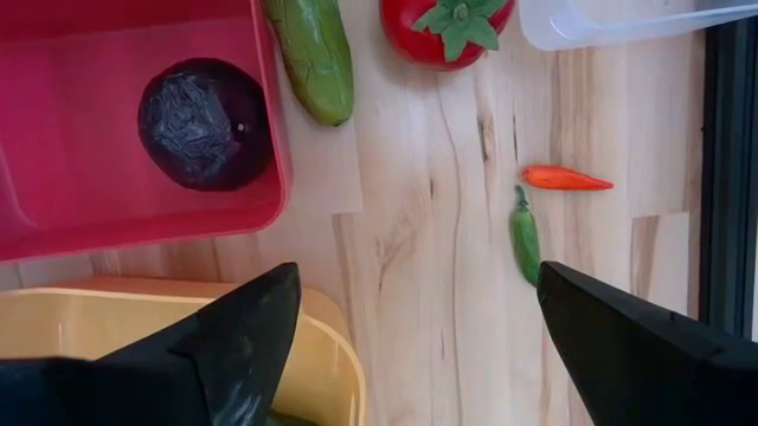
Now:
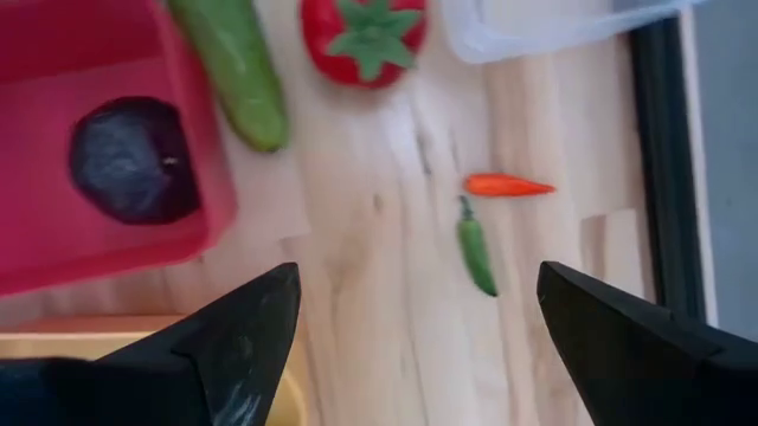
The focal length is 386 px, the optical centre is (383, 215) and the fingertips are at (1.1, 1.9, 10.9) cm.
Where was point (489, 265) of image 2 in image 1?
[537, 258]
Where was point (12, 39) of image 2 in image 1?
out of view
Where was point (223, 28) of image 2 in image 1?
out of view
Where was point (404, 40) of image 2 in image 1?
[489, 21]
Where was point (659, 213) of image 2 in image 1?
[715, 218]
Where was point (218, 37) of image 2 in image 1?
[298, 3]
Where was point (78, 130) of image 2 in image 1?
[152, 89]
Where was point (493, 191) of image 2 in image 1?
[549, 183]
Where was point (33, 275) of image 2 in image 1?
[91, 232]
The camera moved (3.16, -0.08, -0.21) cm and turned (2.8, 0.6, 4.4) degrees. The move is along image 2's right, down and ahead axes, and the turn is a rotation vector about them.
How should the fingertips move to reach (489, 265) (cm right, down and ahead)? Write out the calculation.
Match in image 1: (537, 258)
Lens distortion: small
Without the rotation = (537, 258) rotated by (-2.8, -0.6, -4.4) degrees = (537, 265)
Parallax in x = 537 − 489 = 48 px
Pixels from centre = 537 − 383 = 154 px
Depth = (focal length × move right − pixels from centre × move ahead) ÷ parallax = (386 × 3.16 − 154 × (-0.21)) ÷ 48 = (1219.76 − (-32.34)) ÷ 48 = 1252.1 ÷ 48 = 26.1 cm
Right of the camera = (x − centre x) × depth ÷ focal length = (489 − 383) × 26.1 ÷ 386 = 7.2 cm
Down from the camera = (y − centre y) × depth ÷ focal length = (265 − 215) × 26.1 ÷ 386 = 3.4 cm
Offset = (right, down, depth) − fingertips = (7.2, 3.4, 26.1) − (1.1, 1.9, 10.9) = (6.1, 1.5, 15.2) cm
Between the fingers? no
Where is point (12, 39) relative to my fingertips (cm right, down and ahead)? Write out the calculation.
Match in image 1: out of view, so can't triangulate
Depth by eye ≈ 18.6 cm
Right of the camera ≈ -18.1 cm
Down from the camera ≈ -8.6 cm
Offset = (right, down, depth) − fingertips = (-18.1, -8.6, 18.6) − (1.1, 1.9, 10.9) = (-19.2, -10.5, 7.7) cm
Between the fingers? no
